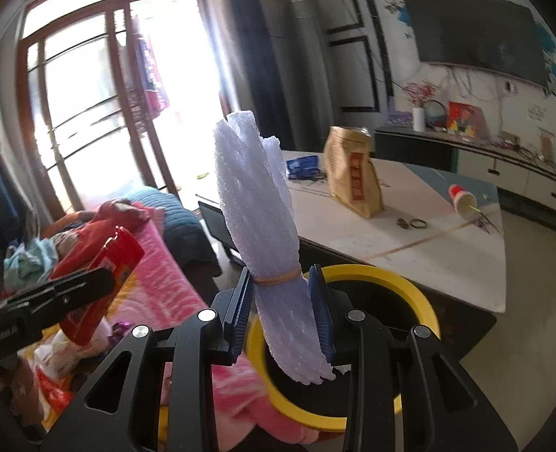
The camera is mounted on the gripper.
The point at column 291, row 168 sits 98 cm from the camera.
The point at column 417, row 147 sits 136 cm from the camera.
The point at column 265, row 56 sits 154 cm from the camera.
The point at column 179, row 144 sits 225 cm from the camera.
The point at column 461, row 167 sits 116 cm from the camera.
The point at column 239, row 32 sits 128 cm from the camera.
